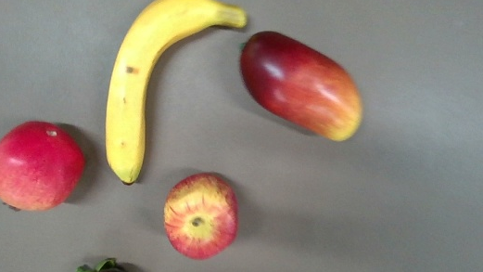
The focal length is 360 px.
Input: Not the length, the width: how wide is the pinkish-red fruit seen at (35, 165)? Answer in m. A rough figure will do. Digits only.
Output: 0.08
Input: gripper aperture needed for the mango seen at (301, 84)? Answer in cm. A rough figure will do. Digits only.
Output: 6
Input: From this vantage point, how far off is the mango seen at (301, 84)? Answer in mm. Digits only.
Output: 291
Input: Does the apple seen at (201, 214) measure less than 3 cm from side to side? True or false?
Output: False
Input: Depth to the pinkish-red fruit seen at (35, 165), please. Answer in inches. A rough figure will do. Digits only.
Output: 12
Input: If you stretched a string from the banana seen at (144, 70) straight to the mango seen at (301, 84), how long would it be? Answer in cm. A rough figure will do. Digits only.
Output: 14
